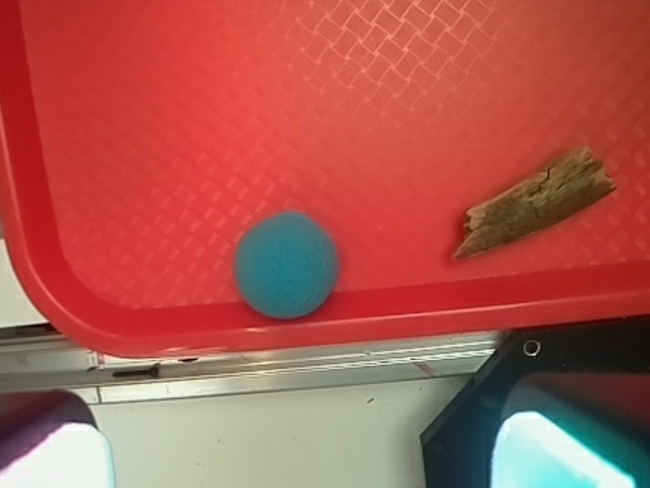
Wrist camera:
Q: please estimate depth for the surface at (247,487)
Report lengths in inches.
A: approximately 10.1 in
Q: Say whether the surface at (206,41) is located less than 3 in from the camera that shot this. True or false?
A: false
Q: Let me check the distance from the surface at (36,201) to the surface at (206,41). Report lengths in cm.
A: approximately 11.0 cm
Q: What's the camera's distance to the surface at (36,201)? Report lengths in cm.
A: approximately 22.2 cm
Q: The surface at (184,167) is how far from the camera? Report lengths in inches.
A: approximately 8.9 in
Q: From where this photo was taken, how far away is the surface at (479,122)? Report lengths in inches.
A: approximately 8.7 in
